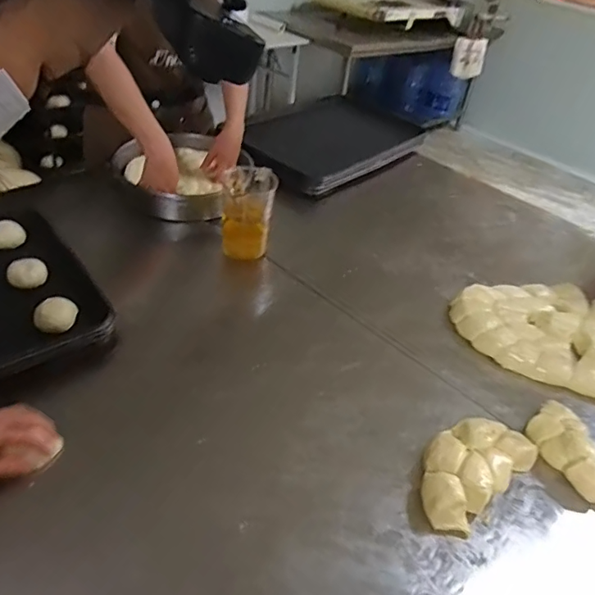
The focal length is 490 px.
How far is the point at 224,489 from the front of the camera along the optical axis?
0.640 metres

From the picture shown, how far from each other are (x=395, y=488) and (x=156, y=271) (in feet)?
2.434

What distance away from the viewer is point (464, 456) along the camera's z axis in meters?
0.671

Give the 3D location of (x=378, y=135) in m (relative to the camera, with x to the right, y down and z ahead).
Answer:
(0.311, -0.623, 1.895)

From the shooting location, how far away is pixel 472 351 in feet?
2.913

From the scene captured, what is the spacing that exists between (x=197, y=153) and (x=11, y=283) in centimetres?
57.6

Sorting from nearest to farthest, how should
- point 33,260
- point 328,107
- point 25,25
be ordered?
point 25,25, point 33,260, point 328,107

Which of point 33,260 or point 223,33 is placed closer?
point 223,33

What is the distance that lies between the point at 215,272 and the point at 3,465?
0.635 m

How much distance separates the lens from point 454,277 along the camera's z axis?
103.4 cm

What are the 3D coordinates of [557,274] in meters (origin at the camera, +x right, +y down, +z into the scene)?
(0.585, -0.052, 1.107)

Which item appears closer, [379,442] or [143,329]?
[379,442]

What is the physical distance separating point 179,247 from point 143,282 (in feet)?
0.425

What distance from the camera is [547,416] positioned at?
74.2 cm

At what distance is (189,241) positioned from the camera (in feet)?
3.671

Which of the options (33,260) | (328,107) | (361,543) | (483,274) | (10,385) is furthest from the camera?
(328,107)

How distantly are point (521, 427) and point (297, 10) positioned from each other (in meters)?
2.484

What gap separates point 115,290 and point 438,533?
2.838 ft

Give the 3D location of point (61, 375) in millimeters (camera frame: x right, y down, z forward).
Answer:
(-378, 126, 791)

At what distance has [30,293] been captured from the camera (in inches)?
33.44

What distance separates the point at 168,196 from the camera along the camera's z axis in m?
1.057

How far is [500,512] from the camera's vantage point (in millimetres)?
657

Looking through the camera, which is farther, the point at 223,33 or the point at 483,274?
the point at 483,274
